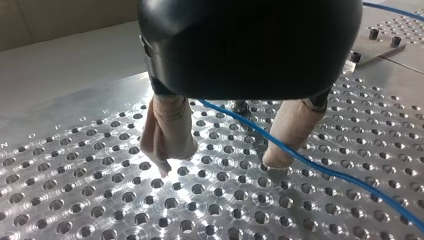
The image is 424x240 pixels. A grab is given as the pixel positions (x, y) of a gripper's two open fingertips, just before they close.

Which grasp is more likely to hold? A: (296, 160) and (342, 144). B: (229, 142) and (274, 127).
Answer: B

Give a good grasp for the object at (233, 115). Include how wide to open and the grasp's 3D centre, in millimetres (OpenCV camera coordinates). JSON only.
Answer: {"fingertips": [[233, 136], [262, 126]], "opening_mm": 27, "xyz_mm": [26, 1, 240]}

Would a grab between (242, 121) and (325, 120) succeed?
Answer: No

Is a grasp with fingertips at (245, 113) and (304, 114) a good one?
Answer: No

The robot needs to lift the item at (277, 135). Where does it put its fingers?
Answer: [[256, 147], [408, 141]]

